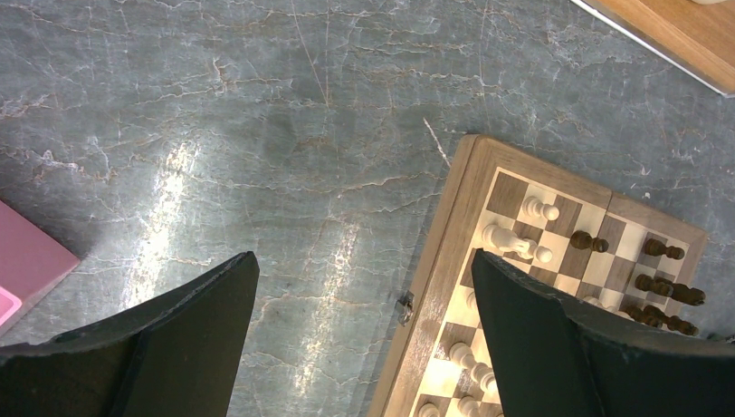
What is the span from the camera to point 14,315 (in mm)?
182

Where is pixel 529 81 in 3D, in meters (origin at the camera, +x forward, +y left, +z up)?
(0.321, -0.133, 0.105)

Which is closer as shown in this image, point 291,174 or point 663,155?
point 291,174

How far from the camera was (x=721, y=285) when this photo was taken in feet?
1.45

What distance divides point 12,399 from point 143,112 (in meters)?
0.23

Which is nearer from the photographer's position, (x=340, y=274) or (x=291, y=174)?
(x=291, y=174)

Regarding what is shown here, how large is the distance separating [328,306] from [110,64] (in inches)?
8.36

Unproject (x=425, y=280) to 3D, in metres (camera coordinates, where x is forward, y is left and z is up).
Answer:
(0.301, -0.045, -0.056)

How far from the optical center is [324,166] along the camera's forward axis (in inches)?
11.02

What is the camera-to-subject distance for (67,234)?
0.24 meters

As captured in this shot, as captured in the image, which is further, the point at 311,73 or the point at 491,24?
the point at 491,24

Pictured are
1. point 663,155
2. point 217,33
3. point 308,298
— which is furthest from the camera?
point 663,155

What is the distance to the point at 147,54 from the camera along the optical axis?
23.6 cm

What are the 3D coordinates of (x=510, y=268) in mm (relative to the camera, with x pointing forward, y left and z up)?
(120, -44, -19)

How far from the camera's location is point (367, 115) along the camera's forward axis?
284 mm

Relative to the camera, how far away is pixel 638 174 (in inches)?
14.79

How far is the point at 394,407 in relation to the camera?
30.1cm

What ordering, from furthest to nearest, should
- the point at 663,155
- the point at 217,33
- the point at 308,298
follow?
the point at 663,155, the point at 308,298, the point at 217,33

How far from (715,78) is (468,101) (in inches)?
10.50

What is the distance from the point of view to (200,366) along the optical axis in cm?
9.6

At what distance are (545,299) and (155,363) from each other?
0.09 meters

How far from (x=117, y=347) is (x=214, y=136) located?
211mm

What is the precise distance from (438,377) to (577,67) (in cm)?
28.5
